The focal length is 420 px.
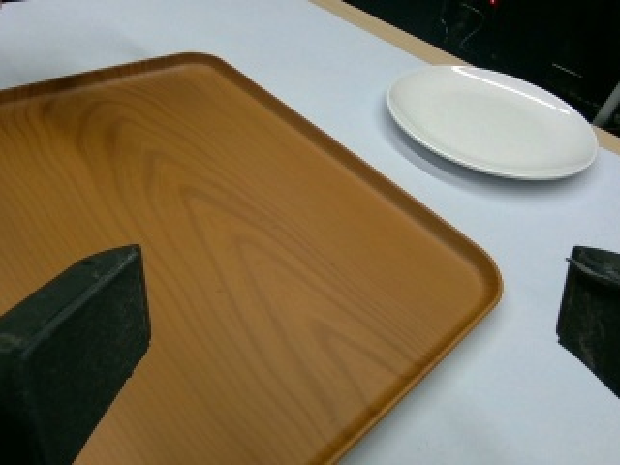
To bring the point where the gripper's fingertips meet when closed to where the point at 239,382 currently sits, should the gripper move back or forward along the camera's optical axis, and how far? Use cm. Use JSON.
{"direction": "forward", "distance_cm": 9.7}

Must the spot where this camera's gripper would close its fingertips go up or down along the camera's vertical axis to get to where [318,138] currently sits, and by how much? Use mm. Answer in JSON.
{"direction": "up", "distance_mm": 86}

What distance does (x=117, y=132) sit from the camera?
34.0cm

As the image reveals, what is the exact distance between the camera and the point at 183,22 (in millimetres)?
517

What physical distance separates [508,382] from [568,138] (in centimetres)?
27.6

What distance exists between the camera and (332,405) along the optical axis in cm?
20.6

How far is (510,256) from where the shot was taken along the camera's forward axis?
0.296m

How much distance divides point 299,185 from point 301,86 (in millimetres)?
163

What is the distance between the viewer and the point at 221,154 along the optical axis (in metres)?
0.335

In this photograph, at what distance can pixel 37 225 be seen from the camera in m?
0.267

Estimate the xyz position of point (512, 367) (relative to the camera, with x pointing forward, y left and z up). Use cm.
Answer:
(23.4, -11.4, -7.6)

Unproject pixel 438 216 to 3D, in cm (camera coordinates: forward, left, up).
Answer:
(29.9, -9.2, 1.2)

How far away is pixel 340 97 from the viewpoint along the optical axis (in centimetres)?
42.9

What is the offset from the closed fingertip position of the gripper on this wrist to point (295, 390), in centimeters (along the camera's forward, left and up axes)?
(9.8, 1.7, -7.2)

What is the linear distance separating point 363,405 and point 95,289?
169 millimetres

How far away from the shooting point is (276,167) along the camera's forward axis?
0.332 m

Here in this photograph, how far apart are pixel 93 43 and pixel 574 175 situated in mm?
500

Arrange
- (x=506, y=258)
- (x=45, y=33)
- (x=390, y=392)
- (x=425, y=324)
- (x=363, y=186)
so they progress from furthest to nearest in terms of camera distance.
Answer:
(x=45, y=33), (x=363, y=186), (x=506, y=258), (x=425, y=324), (x=390, y=392)

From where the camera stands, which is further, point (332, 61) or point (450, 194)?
point (332, 61)

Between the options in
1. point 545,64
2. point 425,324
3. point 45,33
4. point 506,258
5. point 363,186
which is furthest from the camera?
point 545,64

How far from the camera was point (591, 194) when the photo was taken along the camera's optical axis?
0.358 m

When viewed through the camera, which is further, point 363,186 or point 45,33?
point 45,33

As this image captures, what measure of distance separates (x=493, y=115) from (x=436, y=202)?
0.162 m

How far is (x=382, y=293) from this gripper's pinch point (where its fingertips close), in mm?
153

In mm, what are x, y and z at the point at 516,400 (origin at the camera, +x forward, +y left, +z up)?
(221, -110, -89)

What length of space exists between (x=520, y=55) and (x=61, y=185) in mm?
1840

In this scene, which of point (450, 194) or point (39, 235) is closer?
point (39, 235)
